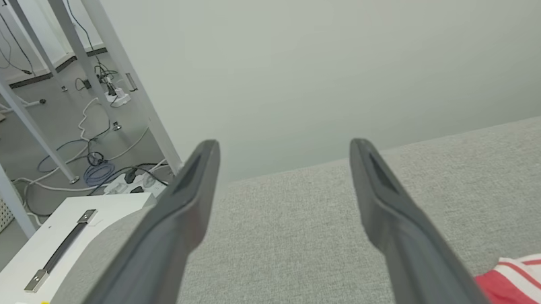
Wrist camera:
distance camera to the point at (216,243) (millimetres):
334
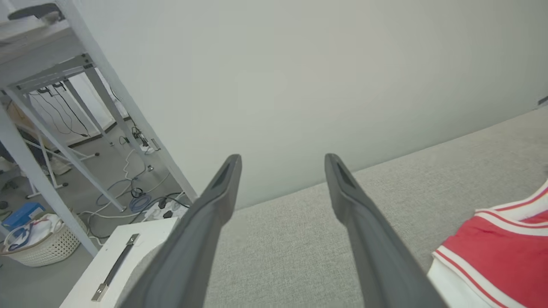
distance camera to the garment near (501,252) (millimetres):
192
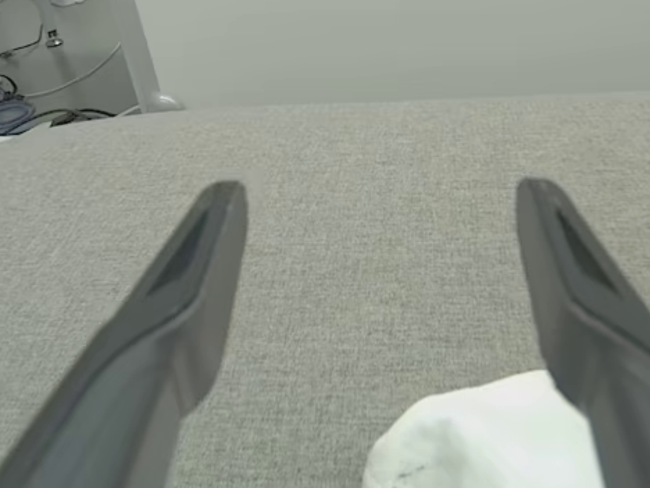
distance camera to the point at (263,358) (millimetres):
255
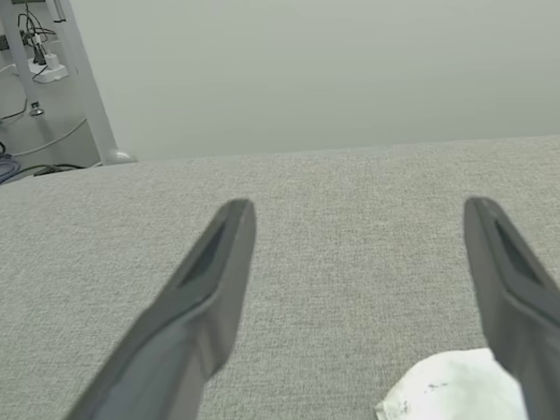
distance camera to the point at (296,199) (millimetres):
362
